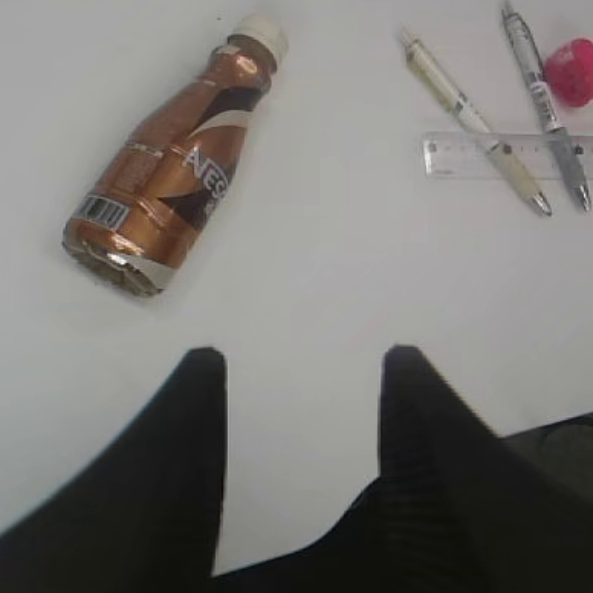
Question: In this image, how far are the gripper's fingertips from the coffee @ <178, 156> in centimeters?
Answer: 26

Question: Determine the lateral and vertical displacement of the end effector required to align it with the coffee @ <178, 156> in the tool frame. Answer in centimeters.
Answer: left: 6 and down: 4

